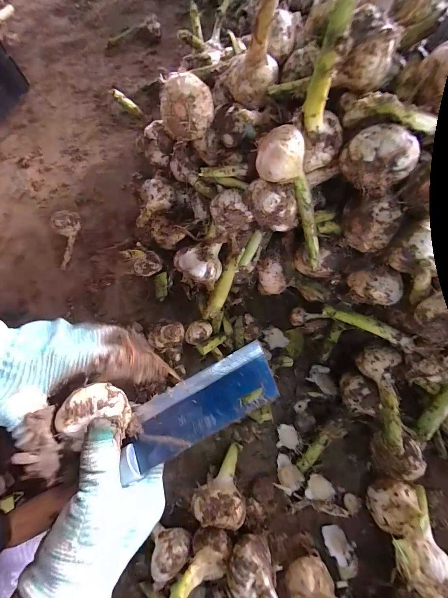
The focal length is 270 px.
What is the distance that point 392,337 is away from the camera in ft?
0.971

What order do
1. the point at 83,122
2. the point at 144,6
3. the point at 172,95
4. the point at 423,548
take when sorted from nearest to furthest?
the point at 172,95
the point at 423,548
the point at 83,122
the point at 144,6

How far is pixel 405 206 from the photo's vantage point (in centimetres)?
24.3

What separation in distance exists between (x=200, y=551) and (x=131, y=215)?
466mm

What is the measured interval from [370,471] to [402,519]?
0.164 ft

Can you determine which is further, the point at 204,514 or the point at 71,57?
the point at 71,57

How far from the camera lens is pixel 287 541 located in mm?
323

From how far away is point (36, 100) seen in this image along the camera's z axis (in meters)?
0.524

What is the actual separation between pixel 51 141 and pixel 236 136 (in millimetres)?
406

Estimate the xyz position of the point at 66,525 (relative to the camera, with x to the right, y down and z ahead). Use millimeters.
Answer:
(-96, 139, 167)

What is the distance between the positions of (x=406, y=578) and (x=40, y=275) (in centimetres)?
57.8

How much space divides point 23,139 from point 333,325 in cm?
61.7

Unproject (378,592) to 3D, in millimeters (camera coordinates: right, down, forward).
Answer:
(170, 324, 300)

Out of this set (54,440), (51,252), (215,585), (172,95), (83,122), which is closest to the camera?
(54,440)

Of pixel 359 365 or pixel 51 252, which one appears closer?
pixel 359 365

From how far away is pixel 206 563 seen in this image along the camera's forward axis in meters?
0.293

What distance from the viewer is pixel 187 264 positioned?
324mm

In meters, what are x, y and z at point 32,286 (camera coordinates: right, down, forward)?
(-0.296, -0.020, 0.420)

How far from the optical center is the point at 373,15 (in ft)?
0.675

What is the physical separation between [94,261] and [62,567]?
0.363 meters

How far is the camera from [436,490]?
1.087 ft

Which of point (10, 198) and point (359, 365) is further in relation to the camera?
point (10, 198)

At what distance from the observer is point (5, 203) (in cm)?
46.2
